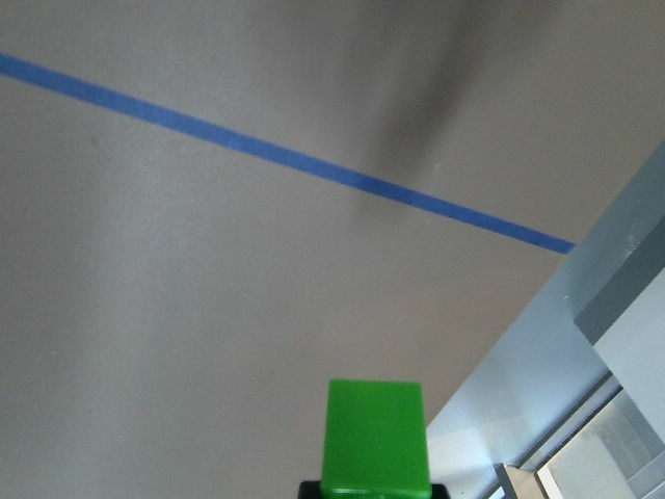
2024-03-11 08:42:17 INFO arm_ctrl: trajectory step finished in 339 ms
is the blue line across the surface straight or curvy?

the blue line is straight.

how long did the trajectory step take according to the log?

it took 339 ms.

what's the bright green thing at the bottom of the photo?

a green block

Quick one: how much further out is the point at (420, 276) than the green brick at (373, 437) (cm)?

18.8 cm

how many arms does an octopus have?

an octopus has eight arms.

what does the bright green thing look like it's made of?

probably plastic

